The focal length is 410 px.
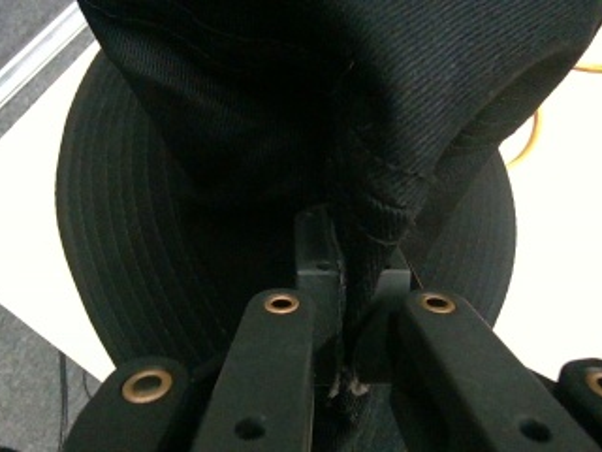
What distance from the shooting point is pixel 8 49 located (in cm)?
113.3

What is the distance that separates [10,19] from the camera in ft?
3.803

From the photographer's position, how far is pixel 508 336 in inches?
14.88

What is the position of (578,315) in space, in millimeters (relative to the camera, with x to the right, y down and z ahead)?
(260, 84, 383)

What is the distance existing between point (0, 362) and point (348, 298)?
112.6 cm

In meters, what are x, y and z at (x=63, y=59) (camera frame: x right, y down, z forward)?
(-0.671, -0.470, 1.130)

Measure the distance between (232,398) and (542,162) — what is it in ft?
1.513

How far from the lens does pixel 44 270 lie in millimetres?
371

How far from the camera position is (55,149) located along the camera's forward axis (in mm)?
409

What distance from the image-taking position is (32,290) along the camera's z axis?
1.201ft

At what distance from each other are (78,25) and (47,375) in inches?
37.73

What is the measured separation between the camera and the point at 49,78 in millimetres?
1113

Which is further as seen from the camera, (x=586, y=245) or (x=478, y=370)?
(x=586, y=245)

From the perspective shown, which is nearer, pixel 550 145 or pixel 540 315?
pixel 540 315

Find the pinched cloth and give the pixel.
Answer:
[369, 226]

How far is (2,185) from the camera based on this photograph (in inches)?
15.55

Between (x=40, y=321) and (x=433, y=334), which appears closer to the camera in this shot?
(x=433, y=334)

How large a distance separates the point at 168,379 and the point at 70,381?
1.047 m
